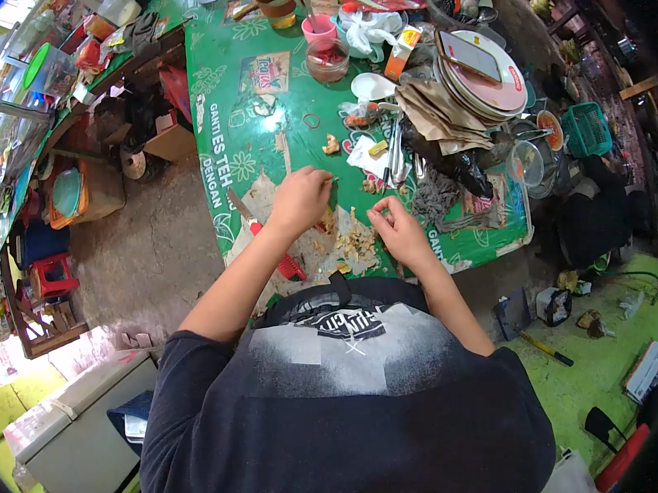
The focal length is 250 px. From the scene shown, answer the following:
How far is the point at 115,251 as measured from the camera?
1328mm

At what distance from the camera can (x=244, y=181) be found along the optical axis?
48.9 cm

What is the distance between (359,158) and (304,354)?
0.39 m

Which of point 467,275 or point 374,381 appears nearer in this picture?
point 374,381

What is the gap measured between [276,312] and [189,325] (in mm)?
148

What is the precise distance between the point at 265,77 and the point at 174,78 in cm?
47.8

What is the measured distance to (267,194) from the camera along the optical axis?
48.9 cm

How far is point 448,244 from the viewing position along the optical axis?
19.17 inches

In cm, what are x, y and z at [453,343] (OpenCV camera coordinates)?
(12.7, 9.8, 22.0)

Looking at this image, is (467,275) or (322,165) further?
(467,275)

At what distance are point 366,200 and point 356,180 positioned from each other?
4.4 cm

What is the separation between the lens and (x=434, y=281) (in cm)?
37.1

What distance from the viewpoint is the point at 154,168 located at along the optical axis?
46.70 inches

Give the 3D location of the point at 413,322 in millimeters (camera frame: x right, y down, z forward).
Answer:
(91, 81, 252)

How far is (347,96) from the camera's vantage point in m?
0.46

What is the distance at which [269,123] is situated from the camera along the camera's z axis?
0.47 meters

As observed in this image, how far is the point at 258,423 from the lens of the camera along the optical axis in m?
0.16

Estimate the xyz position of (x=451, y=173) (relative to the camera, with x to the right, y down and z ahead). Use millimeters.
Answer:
(241, -139, 439)

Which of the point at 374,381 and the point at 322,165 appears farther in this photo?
the point at 322,165

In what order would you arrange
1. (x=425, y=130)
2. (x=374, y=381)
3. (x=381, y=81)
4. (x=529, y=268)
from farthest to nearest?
1. (x=529, y=268)
2. (x=381, y=81)
3. (x=425, y=130)
4. (x=374, y=381)

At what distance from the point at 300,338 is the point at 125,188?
5.554 ft

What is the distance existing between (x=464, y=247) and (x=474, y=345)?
219 mm

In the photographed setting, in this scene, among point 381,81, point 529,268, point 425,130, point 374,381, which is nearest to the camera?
point 374,381
